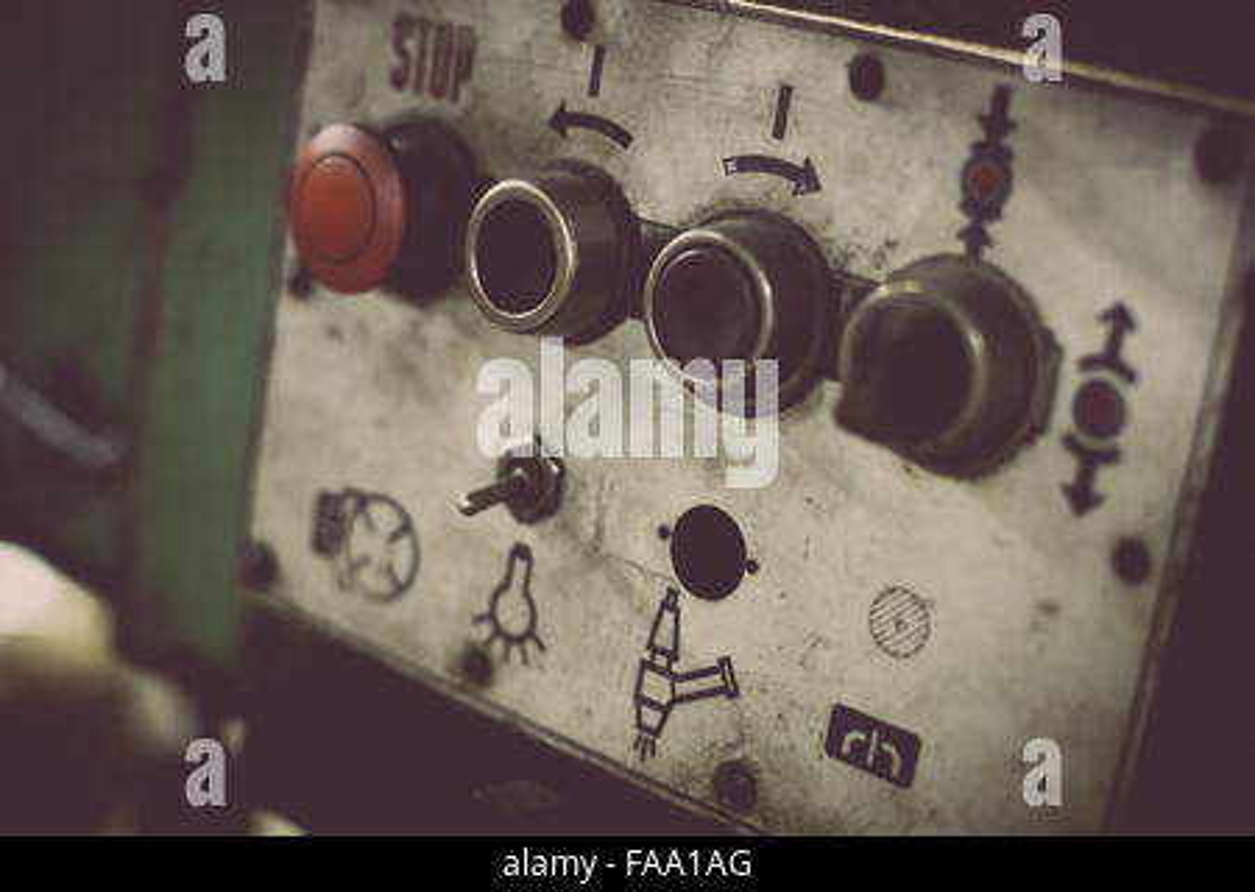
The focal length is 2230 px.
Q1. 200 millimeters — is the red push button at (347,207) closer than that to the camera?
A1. No.

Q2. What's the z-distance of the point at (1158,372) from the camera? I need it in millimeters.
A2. Approximately 399 millimeters.

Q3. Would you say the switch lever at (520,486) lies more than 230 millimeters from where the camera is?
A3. Yes.

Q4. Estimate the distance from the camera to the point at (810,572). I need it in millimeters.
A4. Approximately 441 millimeters.

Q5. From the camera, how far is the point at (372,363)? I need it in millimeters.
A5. Approximately 503 millimeters.

